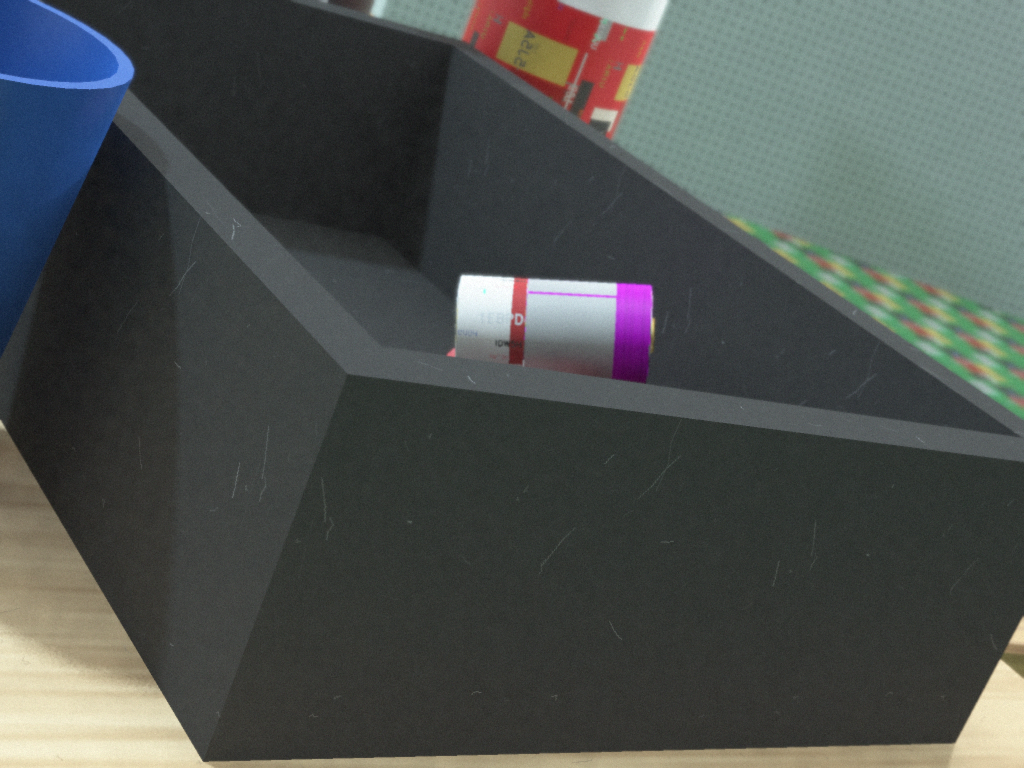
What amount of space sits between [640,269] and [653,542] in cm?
18.9

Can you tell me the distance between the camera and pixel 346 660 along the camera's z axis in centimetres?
30.8

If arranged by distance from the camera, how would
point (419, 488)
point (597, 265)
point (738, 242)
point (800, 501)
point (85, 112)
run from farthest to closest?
point (597, 265), point (738, 242), point (800, 501), point (85, 112), point (419, 488)

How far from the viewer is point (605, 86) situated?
2.029ft

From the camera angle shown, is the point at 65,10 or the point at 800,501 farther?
the point at 65,10

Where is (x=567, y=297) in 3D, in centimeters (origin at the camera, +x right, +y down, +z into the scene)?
(1.4, -2.2, 45.5)

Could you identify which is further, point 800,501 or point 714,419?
point 800,501

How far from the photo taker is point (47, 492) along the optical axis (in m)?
0.37

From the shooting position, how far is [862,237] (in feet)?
13.76

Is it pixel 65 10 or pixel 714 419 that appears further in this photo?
pixel 65 10

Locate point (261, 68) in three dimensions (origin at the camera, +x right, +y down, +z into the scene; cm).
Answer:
(-8.0, -10.1, 56.9)

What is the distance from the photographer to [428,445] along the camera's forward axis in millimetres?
294

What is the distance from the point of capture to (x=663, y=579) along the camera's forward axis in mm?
340

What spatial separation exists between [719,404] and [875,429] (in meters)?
0.04

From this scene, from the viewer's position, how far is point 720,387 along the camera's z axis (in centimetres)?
48.0

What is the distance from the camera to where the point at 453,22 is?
392.4 cm

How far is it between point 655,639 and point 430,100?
0.30m

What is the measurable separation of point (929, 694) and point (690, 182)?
147.74 inches

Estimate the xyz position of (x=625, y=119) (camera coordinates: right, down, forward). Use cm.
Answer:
(25.8, -60.2, 403.9)

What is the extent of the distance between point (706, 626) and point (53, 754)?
131 mm

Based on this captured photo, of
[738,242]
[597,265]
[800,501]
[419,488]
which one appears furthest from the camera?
[597,265]

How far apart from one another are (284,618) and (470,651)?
0.04 meters

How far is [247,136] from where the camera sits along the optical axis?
578 mm
